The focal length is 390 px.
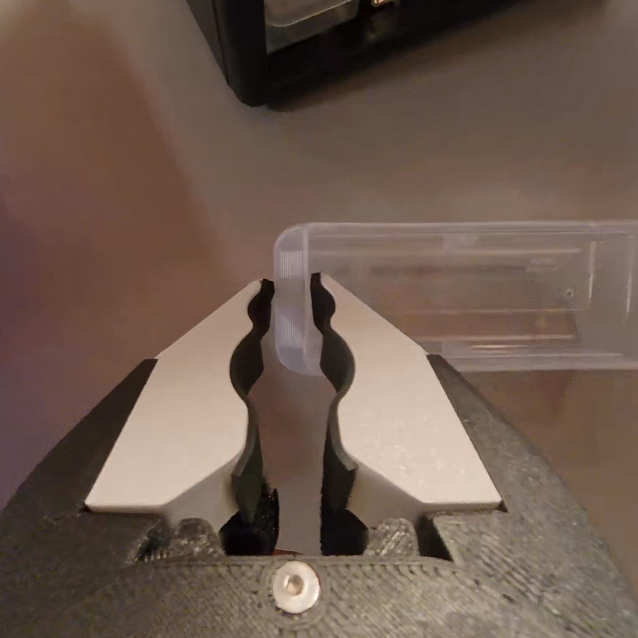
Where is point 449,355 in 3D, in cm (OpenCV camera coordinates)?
(5.7, 1.6, 17.7)

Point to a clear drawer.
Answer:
(485, 299)

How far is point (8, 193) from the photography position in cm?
18.4

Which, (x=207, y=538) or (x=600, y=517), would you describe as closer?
(x=207, y=538)

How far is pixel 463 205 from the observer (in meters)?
0.205

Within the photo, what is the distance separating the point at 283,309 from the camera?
151 mm

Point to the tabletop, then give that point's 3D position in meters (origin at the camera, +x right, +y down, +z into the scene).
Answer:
(79, 56), at (-0.126, -0.138, 0.199)

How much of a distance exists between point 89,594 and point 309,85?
21.4 centimetres

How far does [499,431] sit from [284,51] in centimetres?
19.0

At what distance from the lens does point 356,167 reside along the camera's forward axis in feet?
0.668

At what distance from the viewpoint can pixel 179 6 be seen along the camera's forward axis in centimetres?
21.0

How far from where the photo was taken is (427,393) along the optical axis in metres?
0.086

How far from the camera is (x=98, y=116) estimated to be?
19.5 cm

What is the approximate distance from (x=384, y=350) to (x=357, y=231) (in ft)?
0.311

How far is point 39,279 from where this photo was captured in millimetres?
179

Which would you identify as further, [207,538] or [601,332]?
[601,332]

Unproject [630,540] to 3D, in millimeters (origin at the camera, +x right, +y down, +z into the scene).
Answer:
(138, 98, 184)

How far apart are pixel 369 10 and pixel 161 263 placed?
15.8 cm
